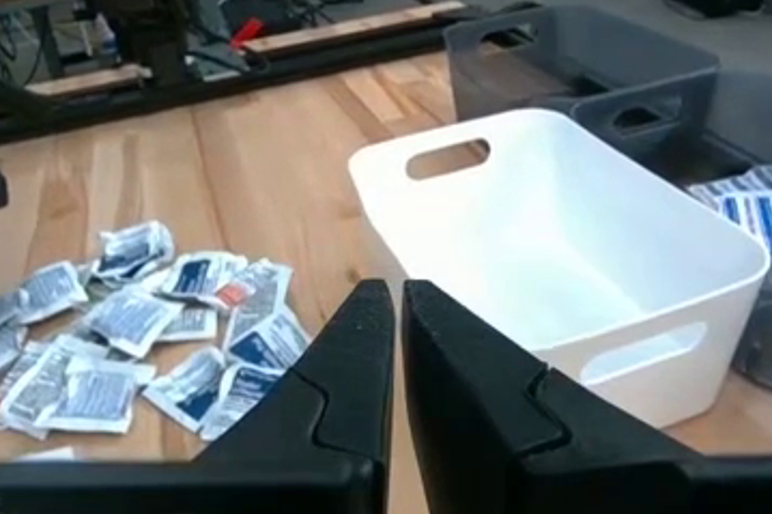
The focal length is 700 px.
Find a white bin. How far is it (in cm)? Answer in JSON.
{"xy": [596, 265], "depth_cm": 41.0}
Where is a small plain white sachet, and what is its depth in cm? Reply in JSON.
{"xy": [104, 383], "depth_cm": 37.5}
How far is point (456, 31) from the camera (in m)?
0.614
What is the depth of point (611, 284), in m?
0.396
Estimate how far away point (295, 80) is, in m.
0.773
